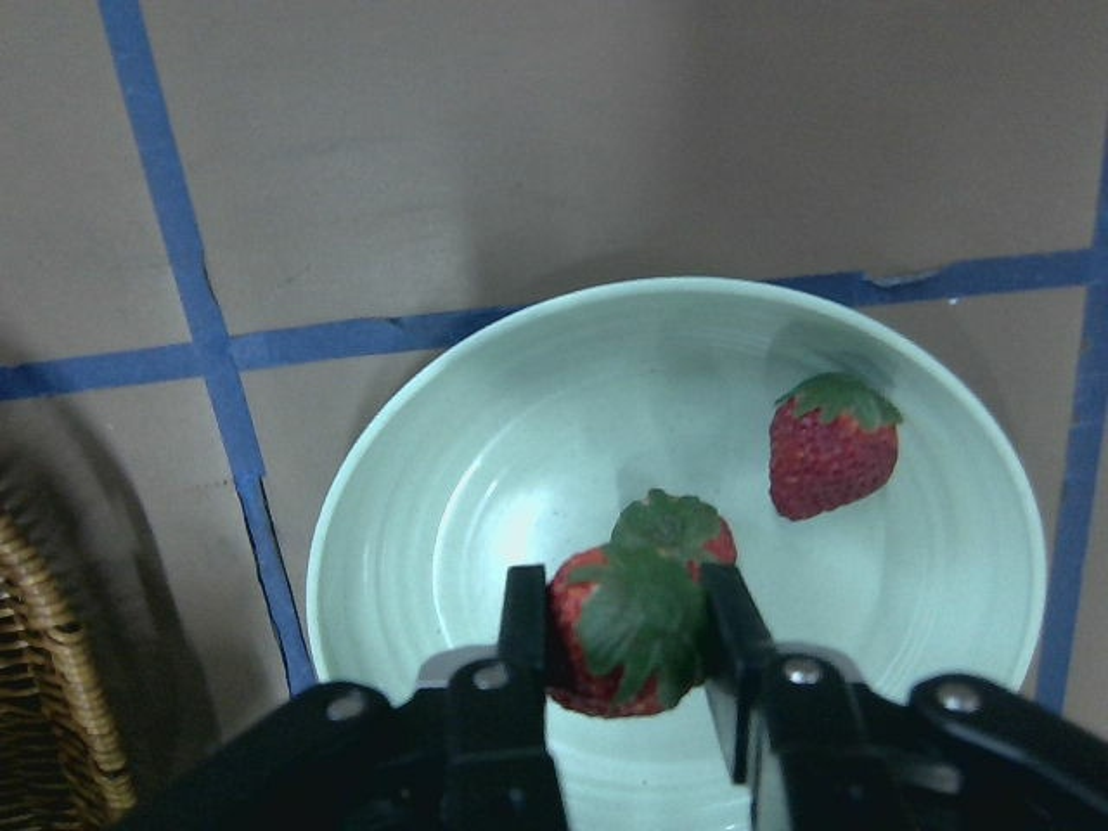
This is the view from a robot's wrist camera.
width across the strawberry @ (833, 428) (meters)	0.03
